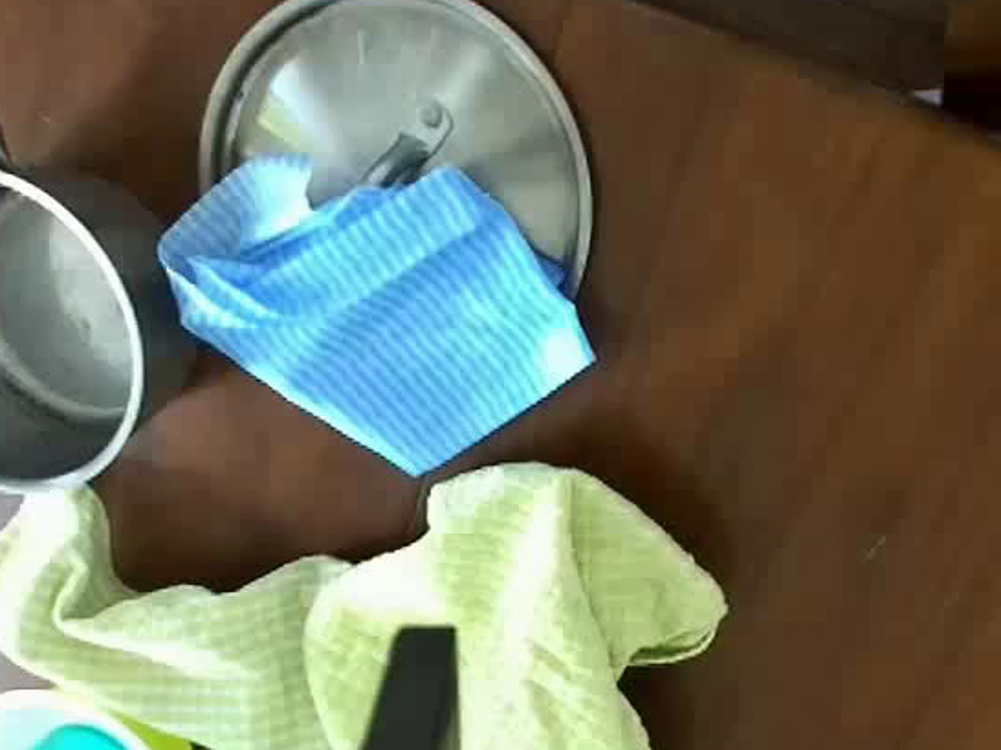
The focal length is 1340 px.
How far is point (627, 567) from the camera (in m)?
0.62
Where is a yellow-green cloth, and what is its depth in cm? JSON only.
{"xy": [574, 598], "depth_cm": 60.5}
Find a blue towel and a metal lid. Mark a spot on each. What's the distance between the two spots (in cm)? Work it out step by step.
Blue towel: at (380, 301), depth ≈ 58.5 cm
Metal lid: at (380, 72), depth ≈ 60.9 cm
Offset in the image plane ≈ 10.8 cm
Depth offset = 60.9 − 58.5 = 2.4 cm
Total distance = √(offset in the image plane² + depth offset²) = √(10.8² + 2.4²) = 11.1 cm
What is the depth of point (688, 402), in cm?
63.1
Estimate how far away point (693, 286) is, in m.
0.61
